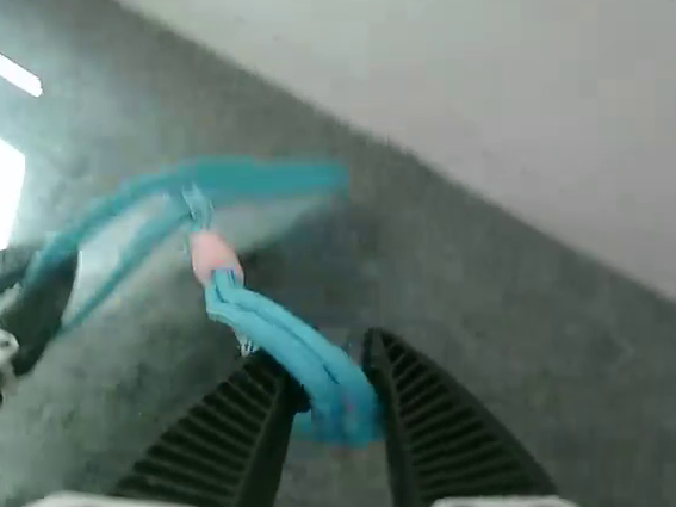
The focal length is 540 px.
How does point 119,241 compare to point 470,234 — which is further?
point 470,234

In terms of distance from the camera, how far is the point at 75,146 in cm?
49.8

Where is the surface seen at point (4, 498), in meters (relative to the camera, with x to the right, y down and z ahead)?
(-0.202, 0.148, 0.335)

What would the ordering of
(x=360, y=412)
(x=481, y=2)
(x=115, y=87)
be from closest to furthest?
(x=360, y=412) → (x=481, y=2) → (x=115, y=87)

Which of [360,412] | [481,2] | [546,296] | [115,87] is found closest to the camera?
[360,412]

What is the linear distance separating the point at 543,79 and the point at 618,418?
10.90 inches

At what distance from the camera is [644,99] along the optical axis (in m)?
0.392

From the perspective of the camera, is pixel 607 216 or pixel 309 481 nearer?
pixel 309 481

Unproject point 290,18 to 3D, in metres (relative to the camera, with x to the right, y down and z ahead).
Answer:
(-0.046, -0.226, 0.521)

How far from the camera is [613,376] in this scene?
0.439 metres

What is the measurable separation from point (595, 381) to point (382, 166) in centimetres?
27.2

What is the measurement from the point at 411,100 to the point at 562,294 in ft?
0.740

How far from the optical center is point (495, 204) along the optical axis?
0.523 m

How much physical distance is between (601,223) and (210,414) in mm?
470

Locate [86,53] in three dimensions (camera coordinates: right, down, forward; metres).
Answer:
(-0.259, -0.207, 0.569)

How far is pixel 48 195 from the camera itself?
1.527 feet

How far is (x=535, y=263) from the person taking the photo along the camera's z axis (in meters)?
0.491

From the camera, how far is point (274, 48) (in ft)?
1.817

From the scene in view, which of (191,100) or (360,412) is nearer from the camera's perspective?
(360,412)

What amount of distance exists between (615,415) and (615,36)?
0.288 metres

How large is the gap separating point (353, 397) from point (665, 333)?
1.510ft

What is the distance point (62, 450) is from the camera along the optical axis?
0.354m

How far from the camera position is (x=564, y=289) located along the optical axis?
18.88 inches
